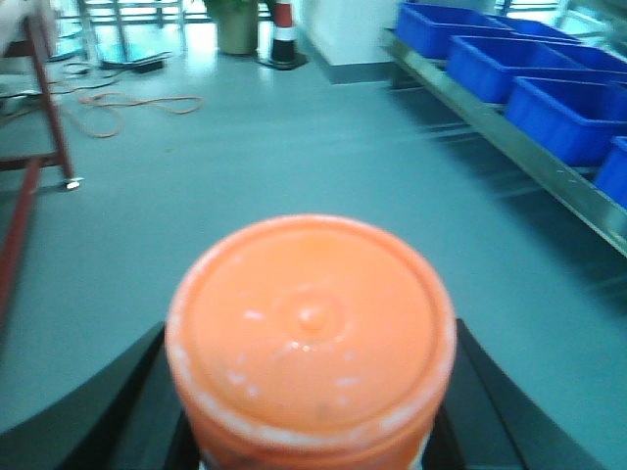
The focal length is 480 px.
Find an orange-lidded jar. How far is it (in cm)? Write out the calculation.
Location: (311, 333)
Edges: (166, 342), (456, 342)
Size in pixels = 456 - 166 = 290 px
Real size ≈ 5.3 cm
Depth = focal length × real size / size in pixels = 480 × 5.3 / 290 = 8.8 cm
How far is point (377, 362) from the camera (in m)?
0.088
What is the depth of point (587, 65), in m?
2.143
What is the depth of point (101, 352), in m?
1.299
